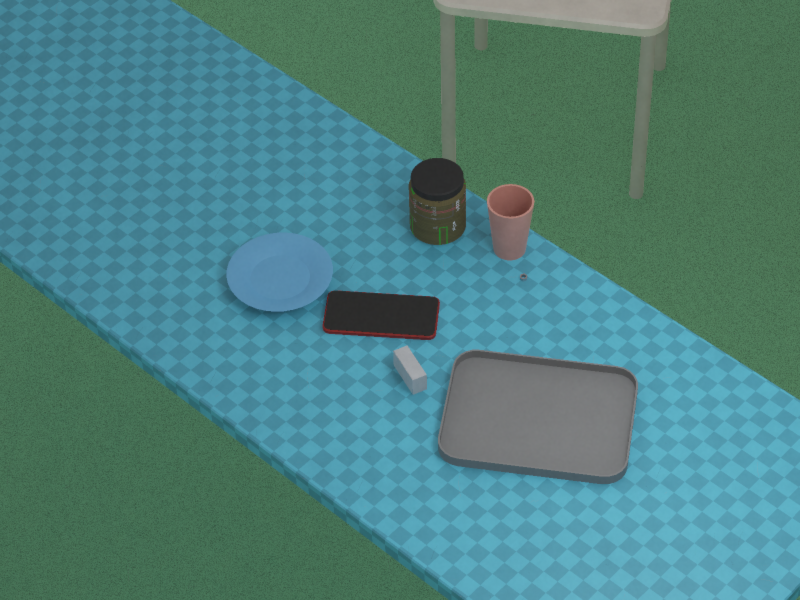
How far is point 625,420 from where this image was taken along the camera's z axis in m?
2.92

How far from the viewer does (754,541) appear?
2792 millimetres

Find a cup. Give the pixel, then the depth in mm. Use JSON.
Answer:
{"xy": [510, 219], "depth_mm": 3040}

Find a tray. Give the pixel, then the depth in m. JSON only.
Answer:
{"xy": [538, 416], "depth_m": 2.928}

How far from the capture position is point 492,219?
10.044 ft

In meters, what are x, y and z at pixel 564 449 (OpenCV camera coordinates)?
(0.214, 0.194, 2.891)

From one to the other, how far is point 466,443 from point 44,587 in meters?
1.22

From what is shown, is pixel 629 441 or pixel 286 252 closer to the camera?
pixel 629 441

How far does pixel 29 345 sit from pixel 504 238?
1.43 m

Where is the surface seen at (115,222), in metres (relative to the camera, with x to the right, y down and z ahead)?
(-0.408, -0.111, 3.183)

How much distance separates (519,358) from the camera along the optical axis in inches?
117.47

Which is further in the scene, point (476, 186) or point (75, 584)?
point (476, 186)

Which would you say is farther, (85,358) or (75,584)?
(85,358)

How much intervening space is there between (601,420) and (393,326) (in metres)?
0.32

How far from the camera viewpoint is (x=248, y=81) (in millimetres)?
3372

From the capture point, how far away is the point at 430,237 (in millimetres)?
3122

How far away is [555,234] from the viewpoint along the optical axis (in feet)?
14.35

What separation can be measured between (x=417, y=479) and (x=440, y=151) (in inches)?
68.90

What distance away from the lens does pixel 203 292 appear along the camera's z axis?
309.0 centimetres
